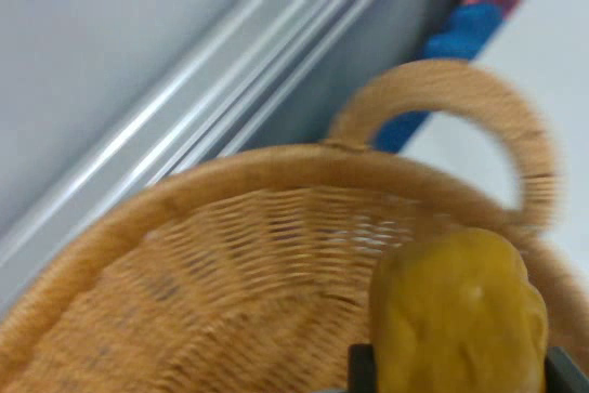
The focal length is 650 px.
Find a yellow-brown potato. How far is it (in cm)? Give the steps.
Pixel: (460, 346)
Edge pixels: (375, 357), (545, 349)
Apparent span = √((545 - 375)² + (357 - 349)²) = 170 px
Physical span ≈ 4.1 cm
Distance = focal length × physical span / apparent span = 650 × 4.1 / 170 = 15.7 cm
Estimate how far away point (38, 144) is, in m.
0.430
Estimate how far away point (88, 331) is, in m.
0.311
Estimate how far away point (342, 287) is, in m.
0.351
